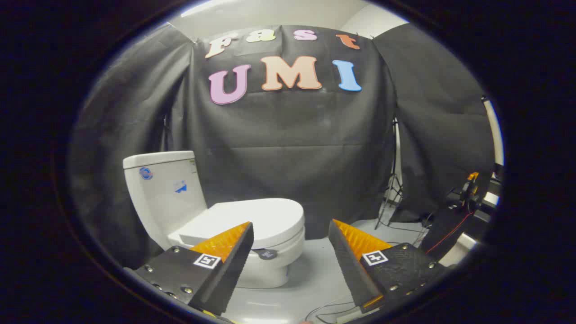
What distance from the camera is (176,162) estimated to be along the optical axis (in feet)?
1.537

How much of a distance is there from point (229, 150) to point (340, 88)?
0.818m

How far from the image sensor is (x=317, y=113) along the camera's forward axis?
0.799 metres

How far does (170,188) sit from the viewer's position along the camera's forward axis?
1.360 ft

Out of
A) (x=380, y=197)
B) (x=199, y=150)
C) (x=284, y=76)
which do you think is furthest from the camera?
(x=380, y=197)

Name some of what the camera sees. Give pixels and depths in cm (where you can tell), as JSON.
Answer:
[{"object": "white toilet", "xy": [274, 265]}, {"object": "black cloth wall", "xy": [293, 144], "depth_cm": 82.4}, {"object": "toilet lid", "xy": [265, 218]}, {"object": "tank", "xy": [164, 194]}, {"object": "light stand", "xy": [392, 179], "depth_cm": 97.6}, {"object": "pale floor", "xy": [315, 274], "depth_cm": 57.7}]

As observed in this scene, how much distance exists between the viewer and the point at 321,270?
611 mm

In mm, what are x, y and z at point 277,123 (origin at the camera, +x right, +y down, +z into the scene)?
(-86, -290, 811)

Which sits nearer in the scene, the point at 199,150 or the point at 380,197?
the point at 199,150

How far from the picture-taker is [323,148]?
2.680 feet

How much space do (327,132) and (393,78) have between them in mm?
773

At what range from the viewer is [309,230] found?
0.908m

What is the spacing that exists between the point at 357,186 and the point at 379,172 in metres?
0.217

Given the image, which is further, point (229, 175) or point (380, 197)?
point (380, 197)

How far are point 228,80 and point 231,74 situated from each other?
0.182ft

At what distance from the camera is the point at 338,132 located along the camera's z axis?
799mm

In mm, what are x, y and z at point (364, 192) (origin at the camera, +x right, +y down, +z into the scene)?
(490, 194, 909)

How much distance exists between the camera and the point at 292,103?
2.581ft
